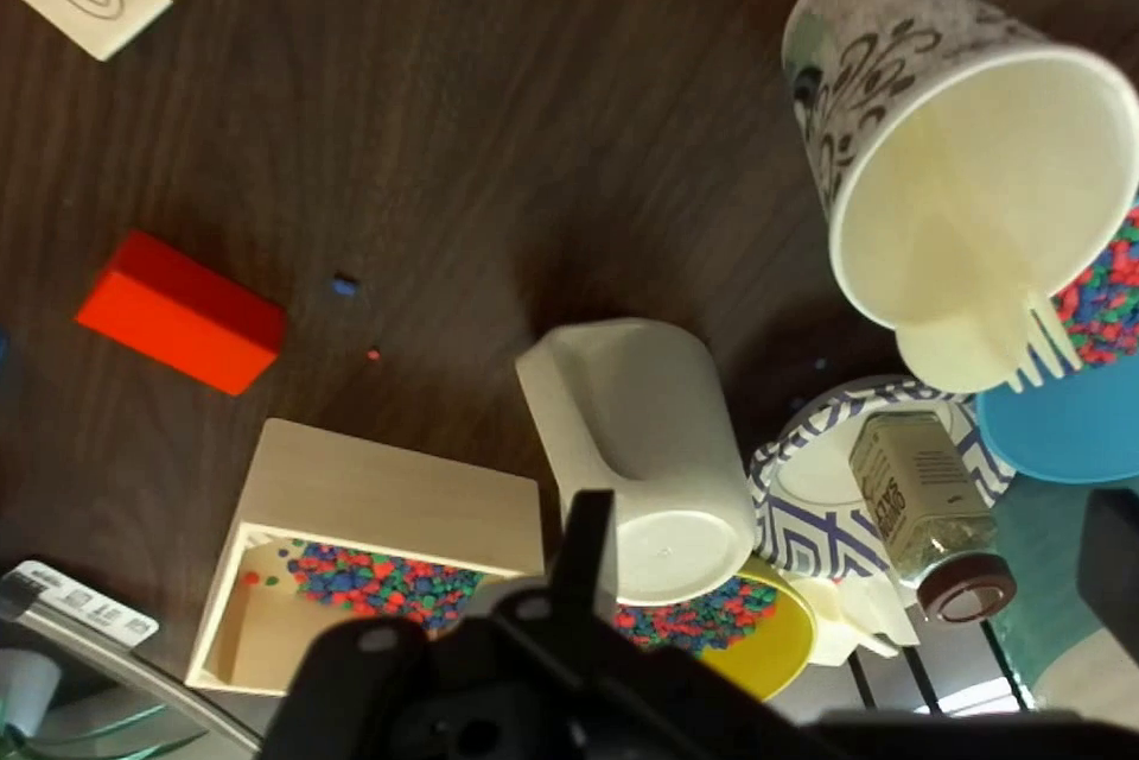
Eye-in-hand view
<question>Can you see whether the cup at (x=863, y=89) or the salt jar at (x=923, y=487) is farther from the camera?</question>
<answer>the salt jar</answer>
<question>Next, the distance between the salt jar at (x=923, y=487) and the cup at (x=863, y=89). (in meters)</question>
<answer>0.232 meters</answer>
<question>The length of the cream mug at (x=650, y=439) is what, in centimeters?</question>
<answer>12.7 centimeters</answer>
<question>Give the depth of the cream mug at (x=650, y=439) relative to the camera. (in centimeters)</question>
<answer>34.9 centimeters</answer>
